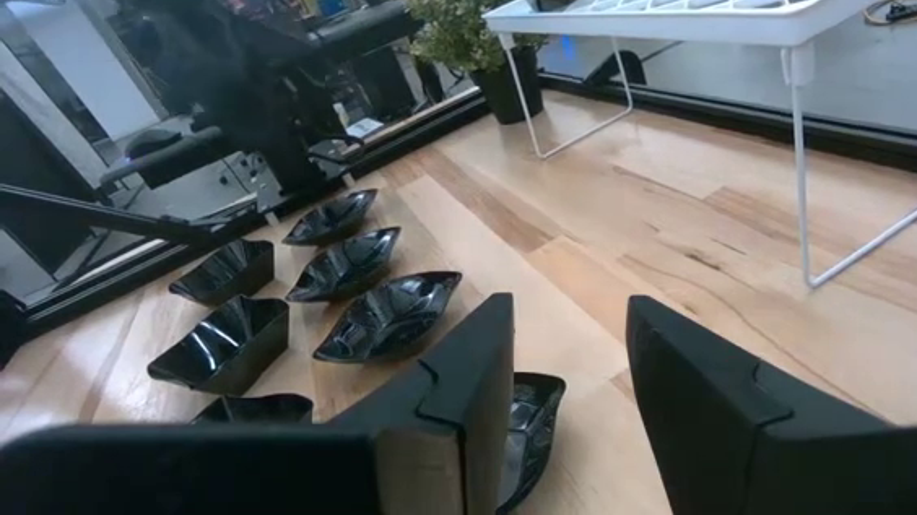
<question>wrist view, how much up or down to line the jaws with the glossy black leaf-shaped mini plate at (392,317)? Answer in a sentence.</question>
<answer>The end-effector-frame vertical offset from the gripper line to the glossy black leaf-shaped mini plate at (392,317) comes out to 0.131 m down.</answer>
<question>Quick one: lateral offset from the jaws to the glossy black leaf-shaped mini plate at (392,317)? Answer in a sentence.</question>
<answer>The horizontal offset in the image from the tool tip to the glossy black leaf-shaped mini plate at (392,317) is 0.099 m to the left.</answer>
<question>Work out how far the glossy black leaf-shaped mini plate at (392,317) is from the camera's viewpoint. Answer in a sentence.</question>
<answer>The glossy black leaf-shaped mini plate at (392,317) has a depth from the camera of 0.361 m.</answer>
